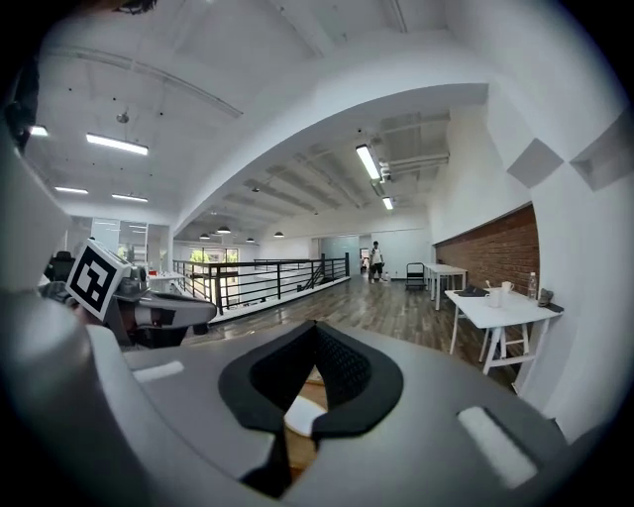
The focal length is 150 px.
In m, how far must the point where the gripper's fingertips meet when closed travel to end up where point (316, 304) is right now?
3.43

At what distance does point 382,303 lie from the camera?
309.6 centimetres

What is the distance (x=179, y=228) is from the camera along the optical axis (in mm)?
4095

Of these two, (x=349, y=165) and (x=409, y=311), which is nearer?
(x=409, y=311)

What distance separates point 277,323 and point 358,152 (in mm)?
3163

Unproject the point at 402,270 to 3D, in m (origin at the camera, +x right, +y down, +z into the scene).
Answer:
(3.097, 0.839, 4.969)

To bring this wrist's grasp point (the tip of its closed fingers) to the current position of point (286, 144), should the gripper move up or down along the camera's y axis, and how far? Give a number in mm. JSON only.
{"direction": "up", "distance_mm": 1007}

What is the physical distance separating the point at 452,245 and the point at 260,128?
14.341 ft

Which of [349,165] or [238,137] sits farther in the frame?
[349,165]

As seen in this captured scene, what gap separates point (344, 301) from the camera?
11.281 feet

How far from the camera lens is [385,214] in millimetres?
5274

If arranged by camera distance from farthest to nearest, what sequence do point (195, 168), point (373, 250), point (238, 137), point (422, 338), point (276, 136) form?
1. point (373, 250)
2. point (195, 168)
3. point (238, 137)
4. point (422, 338)
5. point (276, 136)

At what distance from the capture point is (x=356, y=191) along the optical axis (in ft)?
16.62

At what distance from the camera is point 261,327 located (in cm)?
210.4

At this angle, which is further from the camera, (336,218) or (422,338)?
(336,218)

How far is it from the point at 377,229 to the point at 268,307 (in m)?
4.54

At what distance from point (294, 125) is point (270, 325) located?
104.20 inches

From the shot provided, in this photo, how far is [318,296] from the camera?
3940 mm

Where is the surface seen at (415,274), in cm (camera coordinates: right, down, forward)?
(290.3, 80.1, 392.7)

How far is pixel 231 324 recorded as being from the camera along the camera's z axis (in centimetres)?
209.6

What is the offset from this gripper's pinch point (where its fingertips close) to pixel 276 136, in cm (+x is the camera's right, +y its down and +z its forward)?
(-38.3, -113.0, 111.4)

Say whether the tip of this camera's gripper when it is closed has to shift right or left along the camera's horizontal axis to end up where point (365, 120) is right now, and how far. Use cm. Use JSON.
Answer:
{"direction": "right", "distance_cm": 37.6}

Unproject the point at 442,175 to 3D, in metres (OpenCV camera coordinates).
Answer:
(2.727, -1.574, 2.514)

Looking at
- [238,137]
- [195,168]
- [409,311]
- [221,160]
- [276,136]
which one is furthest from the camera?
[195,168]

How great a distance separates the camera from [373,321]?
2.26 m

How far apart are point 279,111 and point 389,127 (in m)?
1.88

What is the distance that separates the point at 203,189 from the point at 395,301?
4793 mm
